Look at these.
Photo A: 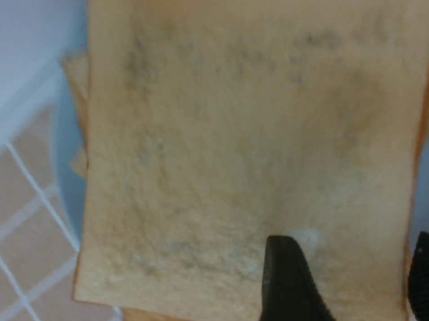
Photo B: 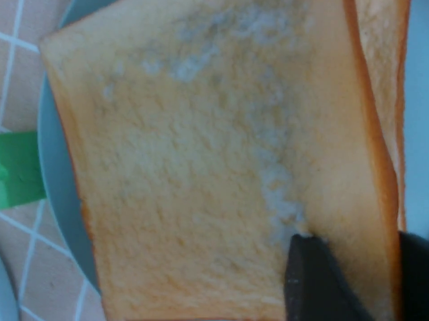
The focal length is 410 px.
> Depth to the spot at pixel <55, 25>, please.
197 millimeters
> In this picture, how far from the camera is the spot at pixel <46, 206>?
209 millimeters
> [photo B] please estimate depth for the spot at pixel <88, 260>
178 millimeters
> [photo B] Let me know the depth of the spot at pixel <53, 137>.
180 millimeters
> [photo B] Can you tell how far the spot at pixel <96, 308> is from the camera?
204 millimeters
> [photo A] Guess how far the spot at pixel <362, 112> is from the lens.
136 millimeters
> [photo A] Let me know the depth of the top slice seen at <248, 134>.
141 millimeters
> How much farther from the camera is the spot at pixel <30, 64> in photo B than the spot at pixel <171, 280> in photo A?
63 millimeters
